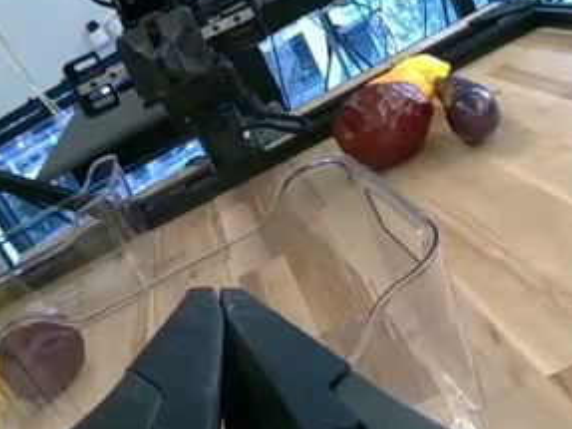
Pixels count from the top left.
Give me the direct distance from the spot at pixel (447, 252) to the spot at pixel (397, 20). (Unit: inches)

95.3

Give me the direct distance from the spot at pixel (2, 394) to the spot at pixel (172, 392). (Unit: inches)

20.2

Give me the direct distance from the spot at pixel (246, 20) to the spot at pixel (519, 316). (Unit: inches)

14.0

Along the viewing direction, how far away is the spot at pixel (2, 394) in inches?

20.1

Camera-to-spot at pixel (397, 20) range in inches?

107.1

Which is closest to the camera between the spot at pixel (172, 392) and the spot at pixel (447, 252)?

spot at pixel (172, 392)

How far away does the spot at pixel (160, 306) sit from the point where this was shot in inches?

22.7

